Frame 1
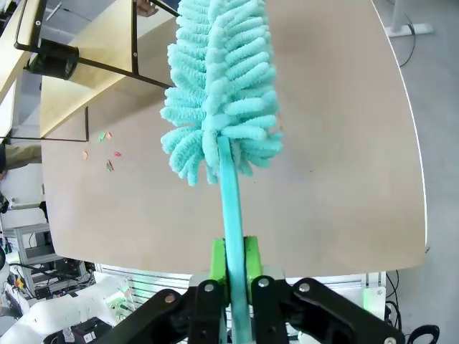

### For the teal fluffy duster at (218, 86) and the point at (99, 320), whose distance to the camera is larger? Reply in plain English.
The point at (99, 320) is further away.

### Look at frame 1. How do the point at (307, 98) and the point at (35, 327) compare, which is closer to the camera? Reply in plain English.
Looks like the point at (307, 98).

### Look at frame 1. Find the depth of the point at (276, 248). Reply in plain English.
Maybe 0.440 metres.

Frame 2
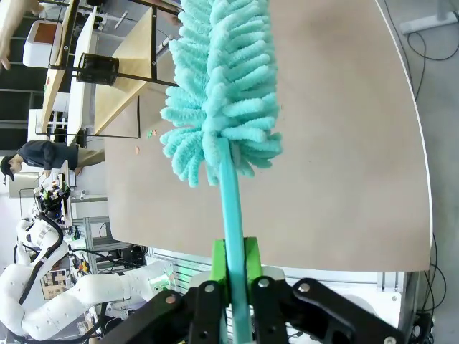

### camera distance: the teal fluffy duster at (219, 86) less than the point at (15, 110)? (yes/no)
Yes.

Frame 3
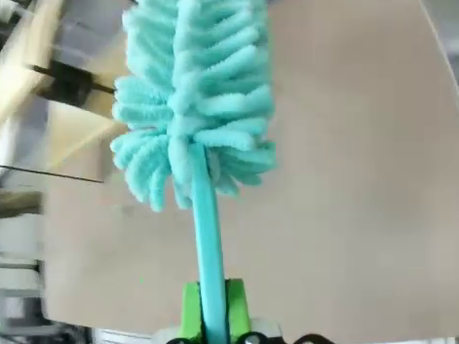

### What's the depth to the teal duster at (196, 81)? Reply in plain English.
I'd estimate 0.129 metres.

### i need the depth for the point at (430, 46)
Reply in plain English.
I'd say 0.415 metres.

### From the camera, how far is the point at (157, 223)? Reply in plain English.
Depth: 0.696 metres.

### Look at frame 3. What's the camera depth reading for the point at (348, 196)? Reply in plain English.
0.462 metres or so.

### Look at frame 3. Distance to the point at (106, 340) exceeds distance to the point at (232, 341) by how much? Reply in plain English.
It's 0.863 metres farther away.

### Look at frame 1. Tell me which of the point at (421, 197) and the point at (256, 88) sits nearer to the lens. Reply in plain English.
The point at (256, 88) is closer to the camera.

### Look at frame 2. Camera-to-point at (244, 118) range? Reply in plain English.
It's 0.129 metres away.

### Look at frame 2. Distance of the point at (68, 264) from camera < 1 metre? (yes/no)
No.

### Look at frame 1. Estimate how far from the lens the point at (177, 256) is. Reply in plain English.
The camera is 0.545 metres from the point at (177, 256).

